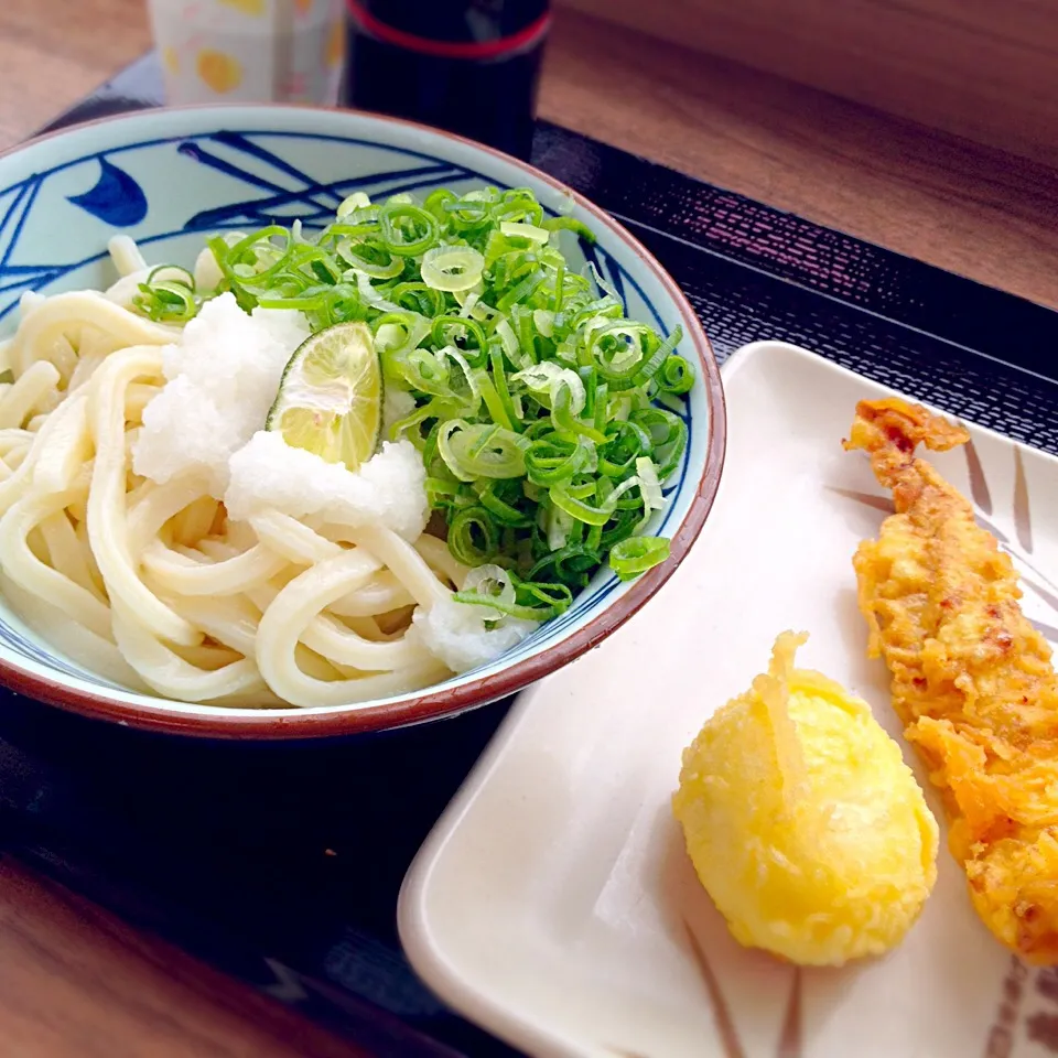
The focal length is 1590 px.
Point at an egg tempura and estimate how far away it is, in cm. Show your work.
Position in the image: (805, 820)
Edges: (755, 681), (861, 956)
Span in pixels = √((861 − 755)² + (956 − 681)²) = 295 px
Real span ≈ 6.1 cm
Distance from the camera = focal length × real span / span in pixels = 1590 × 6.1 / 295 = 32.9 cm
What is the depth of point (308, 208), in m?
0.410
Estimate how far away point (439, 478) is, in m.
0.345
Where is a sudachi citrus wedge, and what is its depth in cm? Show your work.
Position in the image: (332, 396)
Edges: (323, 457), (342, 323)
Span in pixels = √((342 − 323)² + (457 − 323)²) = 135 px
Real span ≈ 2.9 cm
Distance from the camera = focal length × real span / span in pixels = 1590 × 2.9 / 135 = 34.2 cm
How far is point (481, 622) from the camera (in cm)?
33.4
